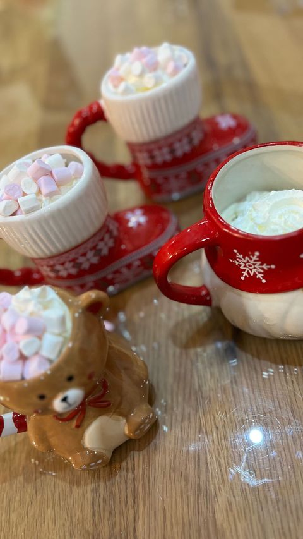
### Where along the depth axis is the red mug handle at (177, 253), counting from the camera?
Looks like 54.4 centimetres.

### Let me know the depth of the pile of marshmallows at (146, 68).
Its depth is about 66.4 centimetres.

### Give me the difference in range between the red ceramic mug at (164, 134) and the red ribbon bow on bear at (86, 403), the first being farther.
The red ceramic mug at (164, 134) is farther by 14.2 centimetres.

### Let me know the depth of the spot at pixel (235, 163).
I'd say 57.6 centimetres.

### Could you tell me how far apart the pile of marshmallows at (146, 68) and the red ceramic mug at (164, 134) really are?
roughly 6.0 centimetres

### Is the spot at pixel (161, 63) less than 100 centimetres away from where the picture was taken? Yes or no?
yes

